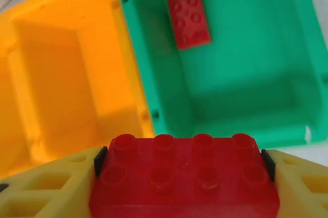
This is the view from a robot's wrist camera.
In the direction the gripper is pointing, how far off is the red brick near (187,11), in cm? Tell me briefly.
To be level with the red brick near (187,11), the gripper must still advance 15.1 centimeters.
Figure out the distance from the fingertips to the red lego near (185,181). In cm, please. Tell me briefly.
The gap between the jaw tips and the red lego near (185,181) is about 2.3 centimeters.
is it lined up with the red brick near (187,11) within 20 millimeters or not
No.
